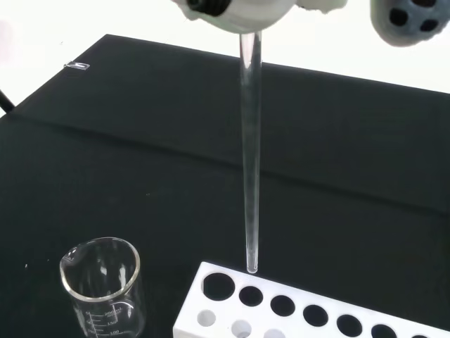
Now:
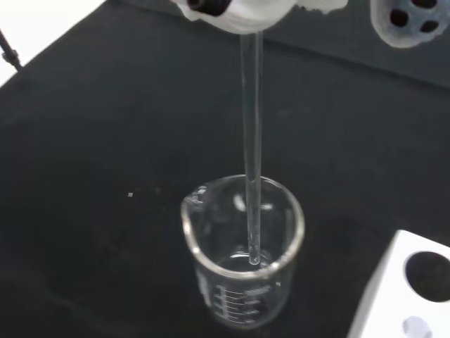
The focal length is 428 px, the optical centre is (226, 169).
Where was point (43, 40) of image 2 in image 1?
out of view
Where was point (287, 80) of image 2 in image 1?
[151, 170]
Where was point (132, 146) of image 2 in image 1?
[27, 228]
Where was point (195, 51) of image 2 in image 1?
[79, 152]
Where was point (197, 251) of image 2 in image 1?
[69, 289]
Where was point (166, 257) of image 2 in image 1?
[54, 308]
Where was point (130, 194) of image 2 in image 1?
[26, 265]
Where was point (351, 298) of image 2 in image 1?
hidden
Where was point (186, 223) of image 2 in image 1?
[62, 272]
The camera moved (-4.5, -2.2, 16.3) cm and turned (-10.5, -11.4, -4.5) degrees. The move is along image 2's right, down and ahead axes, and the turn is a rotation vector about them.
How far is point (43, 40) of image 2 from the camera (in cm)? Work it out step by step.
Match in image 1: out of view, so can't triangulate
Depth by eye ≈ 110.4 cm
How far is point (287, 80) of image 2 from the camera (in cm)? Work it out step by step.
Match in image 1: (151, 170)
Lens distortion: small
Without the rotation = (151, 170) rotated by (10.5, 11.4, 4.5) degrees = (240, 89)
Shift in x = 240 − 287 = -47 px
Pixels from centre = 240 − 226 = 14 px
Depth = (focal length × move right − pixels from centre × move ahead) / shift = (428 × (-4.5) − 14 × 16.3) / (-47) = (-1926 − 228.2) / (-47) = -2154.2 / (-47) = 45.8 cm
